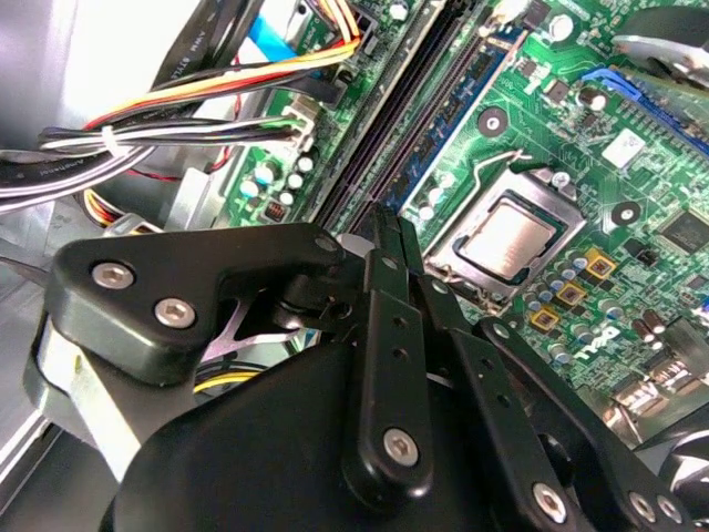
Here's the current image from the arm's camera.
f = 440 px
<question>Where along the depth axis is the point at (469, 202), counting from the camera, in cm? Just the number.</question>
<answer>19.1</answer>
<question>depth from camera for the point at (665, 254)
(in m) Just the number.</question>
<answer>0.201</answer>
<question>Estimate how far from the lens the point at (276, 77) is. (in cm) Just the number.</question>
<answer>12.9</answer>
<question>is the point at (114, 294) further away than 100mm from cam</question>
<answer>no</answer>
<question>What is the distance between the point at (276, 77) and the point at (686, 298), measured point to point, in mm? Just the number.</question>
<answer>217</answer>
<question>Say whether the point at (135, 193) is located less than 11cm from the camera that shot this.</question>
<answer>no</answer>
